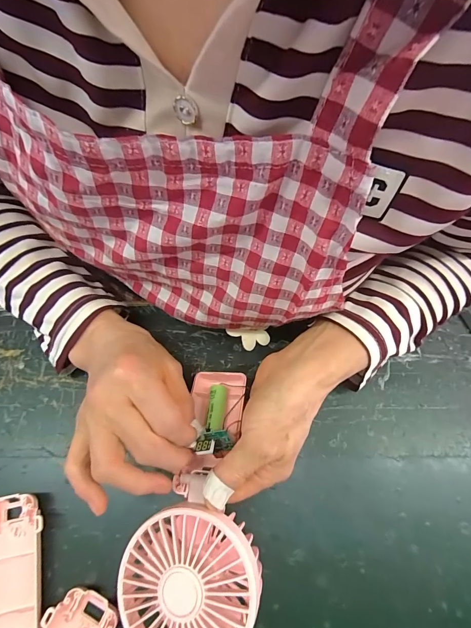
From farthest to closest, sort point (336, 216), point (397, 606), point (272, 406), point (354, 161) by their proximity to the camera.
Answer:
point (397, 606), point (272, 406), point (336, 216), point (354, 161)

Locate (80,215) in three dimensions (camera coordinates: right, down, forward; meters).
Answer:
(-0.089, -0.056, 0.192)

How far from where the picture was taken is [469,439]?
26.7 centimetres

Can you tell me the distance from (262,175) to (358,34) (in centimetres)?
5.9

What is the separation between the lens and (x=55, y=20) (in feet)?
0.485

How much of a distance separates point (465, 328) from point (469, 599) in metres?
0.220

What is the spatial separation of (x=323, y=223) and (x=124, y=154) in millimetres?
99

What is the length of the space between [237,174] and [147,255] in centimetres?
7.8

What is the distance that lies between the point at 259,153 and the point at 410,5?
6.8 centimetres

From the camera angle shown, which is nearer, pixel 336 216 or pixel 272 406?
pixel 336 216

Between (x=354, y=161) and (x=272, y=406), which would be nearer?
(x=354, y=161)

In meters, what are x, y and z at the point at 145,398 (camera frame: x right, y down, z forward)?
(-0.056, 0.053, 0.202)

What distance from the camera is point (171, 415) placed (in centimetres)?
20.5

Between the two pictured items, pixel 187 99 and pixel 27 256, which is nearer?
pixel 187 99

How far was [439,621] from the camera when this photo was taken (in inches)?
8.64

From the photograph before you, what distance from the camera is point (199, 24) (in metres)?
0.140

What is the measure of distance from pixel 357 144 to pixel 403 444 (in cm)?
24.5

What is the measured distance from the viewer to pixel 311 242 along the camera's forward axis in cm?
17.3

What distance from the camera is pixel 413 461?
26.3 centimetres

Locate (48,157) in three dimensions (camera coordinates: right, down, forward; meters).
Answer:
(-0.091, -0.076, 0.165)

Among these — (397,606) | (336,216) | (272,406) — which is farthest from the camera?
(397,606)

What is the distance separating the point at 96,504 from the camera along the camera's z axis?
198 mm

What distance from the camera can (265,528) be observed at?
245 mm
